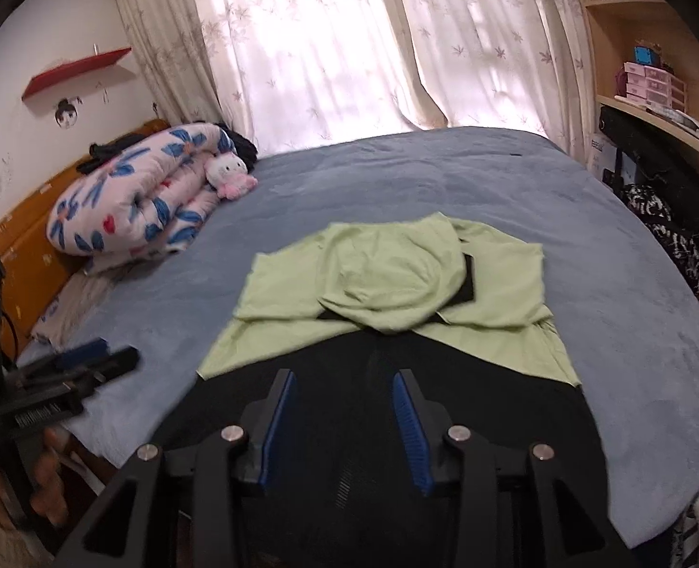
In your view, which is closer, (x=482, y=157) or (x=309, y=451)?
(x=309, y=451)

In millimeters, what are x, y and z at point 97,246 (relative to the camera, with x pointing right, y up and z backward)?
(-739, 122, -620)

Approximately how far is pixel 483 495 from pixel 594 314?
422mm

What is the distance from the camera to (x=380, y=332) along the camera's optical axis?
391 millimetres

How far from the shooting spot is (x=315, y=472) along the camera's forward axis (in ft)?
0.841

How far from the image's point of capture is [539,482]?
0.161 feet

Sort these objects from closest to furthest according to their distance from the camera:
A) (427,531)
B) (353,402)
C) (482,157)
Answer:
(427,531), (353,402), (482,157)

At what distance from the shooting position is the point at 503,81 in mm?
951

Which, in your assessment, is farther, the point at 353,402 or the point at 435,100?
the point at 435,100

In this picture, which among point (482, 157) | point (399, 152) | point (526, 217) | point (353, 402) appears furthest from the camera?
point (399, 152)

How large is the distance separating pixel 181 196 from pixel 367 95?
89.3cm

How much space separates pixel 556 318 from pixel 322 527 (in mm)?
386

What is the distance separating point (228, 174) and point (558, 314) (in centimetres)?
104.0

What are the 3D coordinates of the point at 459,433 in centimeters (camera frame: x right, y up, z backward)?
(3.1, -4.2, -7.1)

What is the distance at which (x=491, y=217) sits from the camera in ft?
1.811

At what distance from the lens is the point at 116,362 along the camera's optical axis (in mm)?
152

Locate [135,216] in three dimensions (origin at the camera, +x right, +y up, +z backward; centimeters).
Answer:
(-59.4, 19.8, -64.4)

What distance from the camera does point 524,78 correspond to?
869mm

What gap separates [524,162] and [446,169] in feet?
0.850

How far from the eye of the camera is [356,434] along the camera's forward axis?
0.284m

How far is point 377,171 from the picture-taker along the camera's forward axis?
0.843m

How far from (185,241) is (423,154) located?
827mm

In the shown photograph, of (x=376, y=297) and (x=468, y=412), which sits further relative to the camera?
(x=376, y=297)
